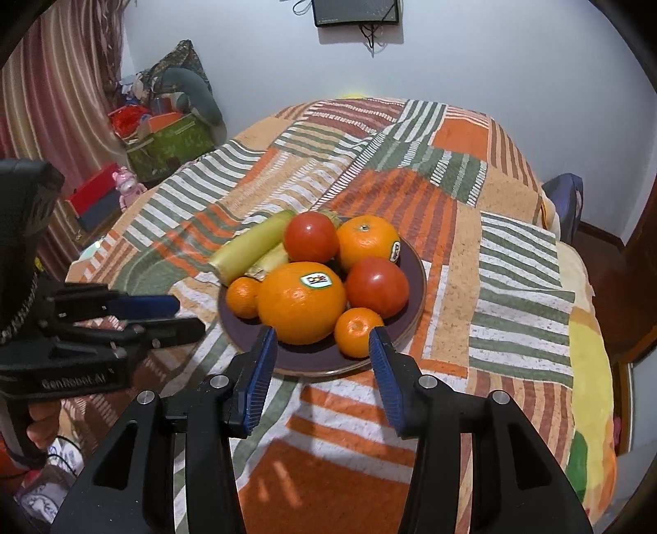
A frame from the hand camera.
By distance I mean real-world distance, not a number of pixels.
range the point at 362,292 to the point at 408,233: 12.9 cm
range the point at 276,286 to the point at 433,453: 14.5 cm
range the point at 204,95 to the point at 127,399: 162.6 cm
the point at 362,292 range from camera: 18.0 cm
the point at 204,95 distance from viewpoint: 113.7 cm
